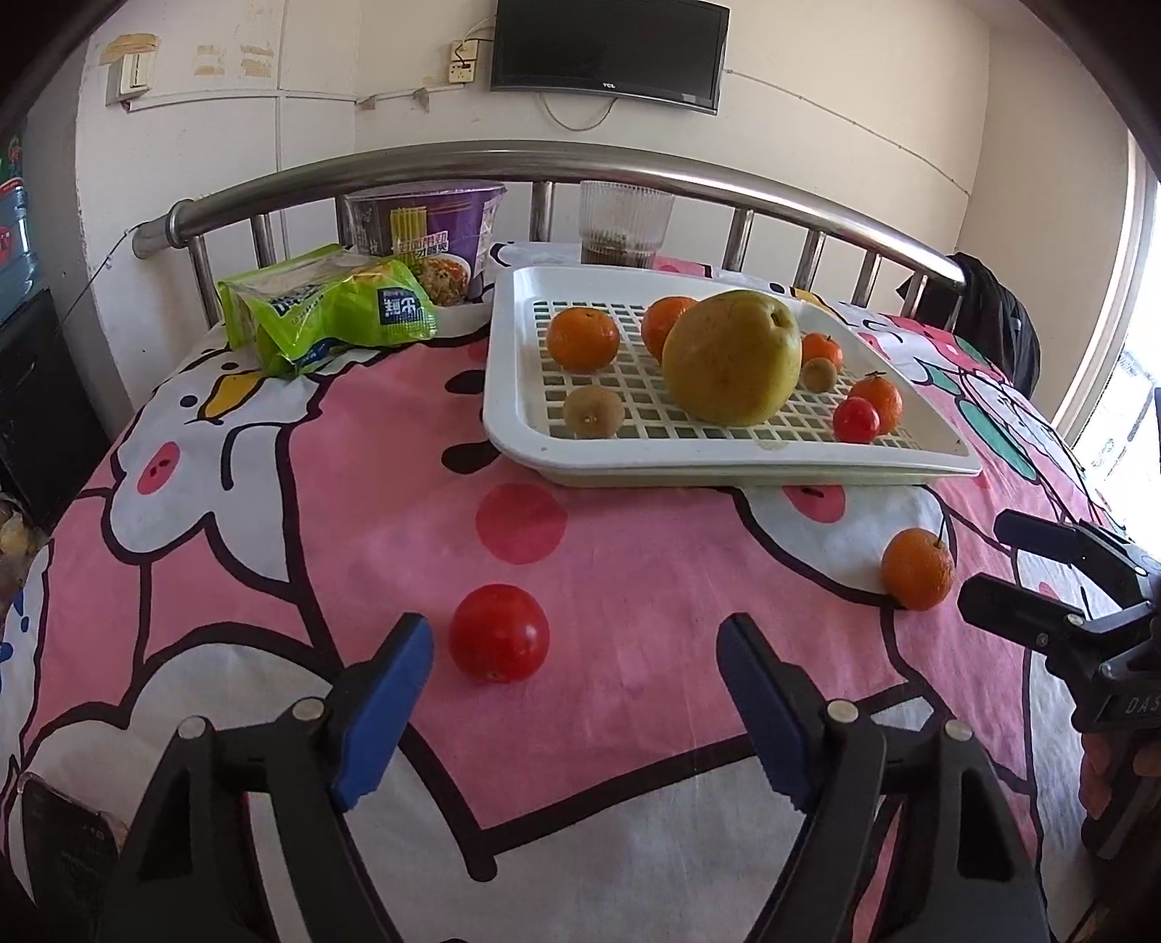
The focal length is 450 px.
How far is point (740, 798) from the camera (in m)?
0.108
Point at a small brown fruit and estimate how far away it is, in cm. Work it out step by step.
Pixel: (594, 410)
Opposite edges: (563, 412), (625, 412)
Apparent size = 625 − 563 = 62 px
Real size ≈ 2.7 cm
Depth = focal length × real size ÷ apparent size = 450 × 2.7 ÷ 62 = 19.6 cm
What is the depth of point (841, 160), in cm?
112.7
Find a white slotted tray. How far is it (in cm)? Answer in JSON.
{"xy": [659, 447], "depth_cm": 16.5}
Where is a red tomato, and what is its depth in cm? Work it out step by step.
Pixel: (498, 636)
Opposite edges: (450, 627), (549, 638)
Apparent size = √((549 − 450)² + (638 − 627)²) = 100 px
Real size ≈ 2.9 cm
Depth = focal length × real size ÷ apparent size = 450 × 2.9 ÷ 100 = 13.1 cm
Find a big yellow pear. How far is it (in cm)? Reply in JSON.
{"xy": [731, 358], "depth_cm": 18.6}
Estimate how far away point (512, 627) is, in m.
0.122
